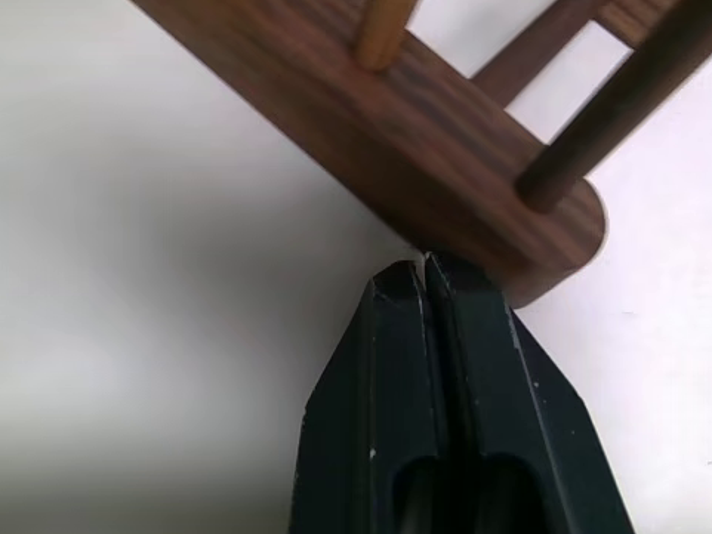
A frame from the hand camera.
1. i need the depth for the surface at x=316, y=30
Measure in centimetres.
10.0 cm.
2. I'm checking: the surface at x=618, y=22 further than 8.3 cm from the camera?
Yes.
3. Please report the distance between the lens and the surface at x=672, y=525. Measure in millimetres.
99 mm.
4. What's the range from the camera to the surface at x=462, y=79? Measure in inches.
4.1 in.
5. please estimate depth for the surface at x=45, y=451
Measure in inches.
3.2 in.
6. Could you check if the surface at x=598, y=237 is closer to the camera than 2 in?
No.
